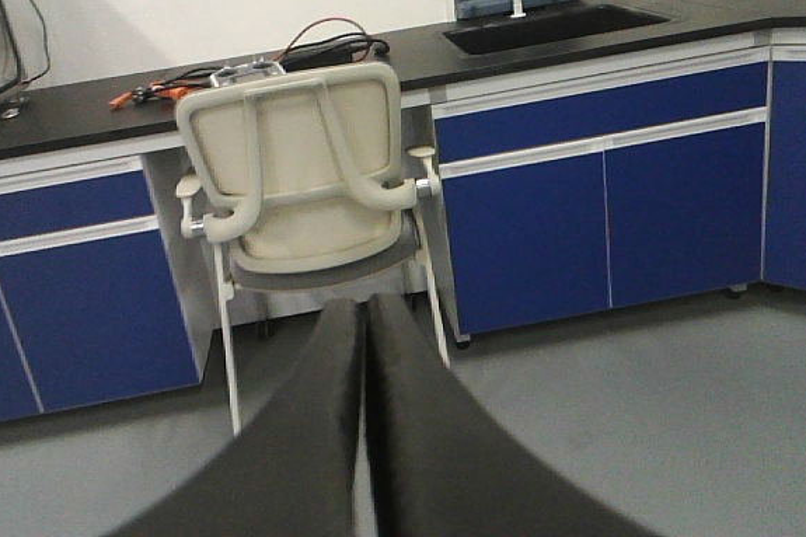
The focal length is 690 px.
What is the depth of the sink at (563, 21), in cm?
180.9
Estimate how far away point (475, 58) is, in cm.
164.0
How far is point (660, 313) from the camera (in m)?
1.85
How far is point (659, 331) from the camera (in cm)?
178.0
